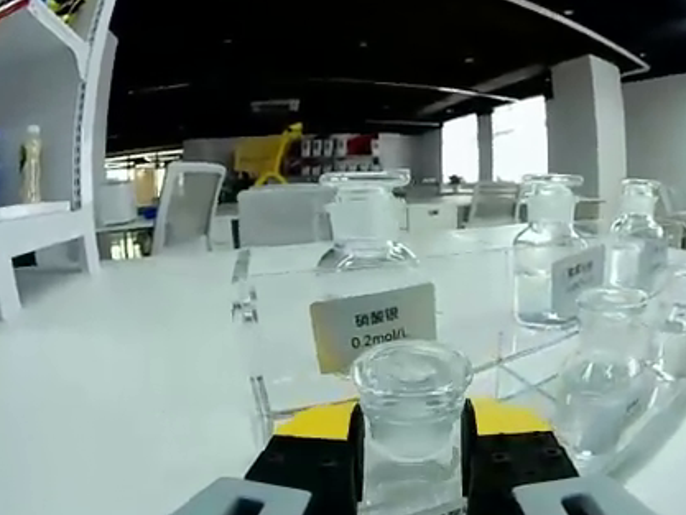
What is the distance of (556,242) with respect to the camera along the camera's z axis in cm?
16.4

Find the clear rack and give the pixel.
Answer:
[532, 343]

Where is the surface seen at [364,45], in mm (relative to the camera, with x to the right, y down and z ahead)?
(160, -2568, 3680)

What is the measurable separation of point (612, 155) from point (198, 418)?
450.0 cm

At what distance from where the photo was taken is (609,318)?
0.131m

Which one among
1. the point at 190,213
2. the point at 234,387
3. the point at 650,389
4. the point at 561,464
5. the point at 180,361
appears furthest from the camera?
the point at 190,213

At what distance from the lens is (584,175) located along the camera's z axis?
3.282 meters

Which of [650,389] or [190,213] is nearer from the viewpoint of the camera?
[650,389]

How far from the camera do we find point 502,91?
15.105 feet

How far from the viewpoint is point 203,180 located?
1291mm

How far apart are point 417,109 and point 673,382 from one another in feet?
19.142

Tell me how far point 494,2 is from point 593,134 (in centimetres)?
191.1

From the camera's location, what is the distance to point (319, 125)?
5.718m

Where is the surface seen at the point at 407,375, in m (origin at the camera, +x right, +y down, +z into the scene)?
(0.018, 0.035, 0.097)

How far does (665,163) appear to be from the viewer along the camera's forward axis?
3.022m

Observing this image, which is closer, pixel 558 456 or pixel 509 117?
pixel 558 456

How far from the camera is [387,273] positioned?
13.8cm

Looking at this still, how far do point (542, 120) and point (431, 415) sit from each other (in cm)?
547.2
